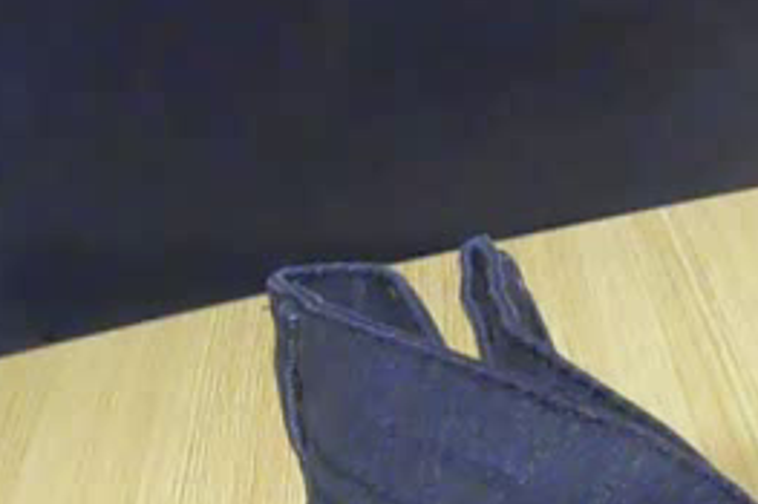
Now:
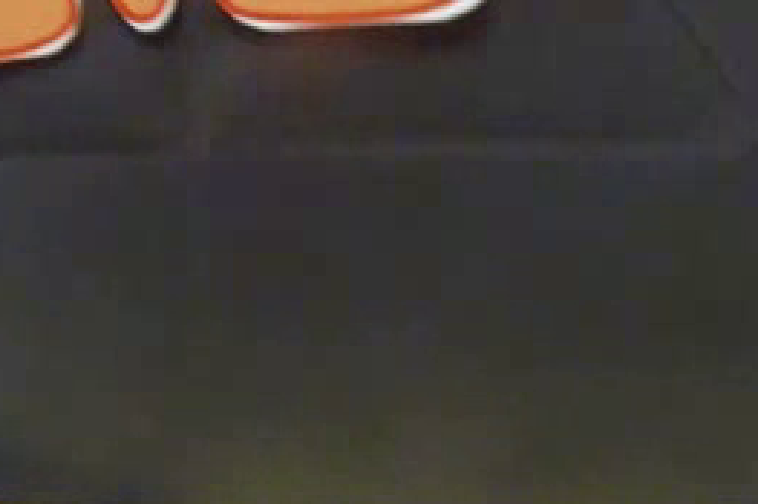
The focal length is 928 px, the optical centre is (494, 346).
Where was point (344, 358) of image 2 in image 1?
[558, 14]
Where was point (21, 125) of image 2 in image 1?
out of view
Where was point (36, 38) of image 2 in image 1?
out of view
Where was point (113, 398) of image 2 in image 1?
[229, 146]
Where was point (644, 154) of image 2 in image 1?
out of view
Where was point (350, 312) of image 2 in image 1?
out of view
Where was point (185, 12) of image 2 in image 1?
out of view
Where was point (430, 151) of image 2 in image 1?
out of view
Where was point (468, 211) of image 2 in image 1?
out of view
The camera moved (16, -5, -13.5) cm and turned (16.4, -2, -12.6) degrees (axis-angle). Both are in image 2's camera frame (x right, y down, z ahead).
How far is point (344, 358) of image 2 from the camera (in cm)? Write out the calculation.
Same point in image 1: (558, 14)
Lens distortion: too large to triangulate
Estimated depth ~ 56.6 cm
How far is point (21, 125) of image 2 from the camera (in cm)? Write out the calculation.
Same point in image 1: out of view, so can't triangulate
Estimated depth ~ 50.7 cm
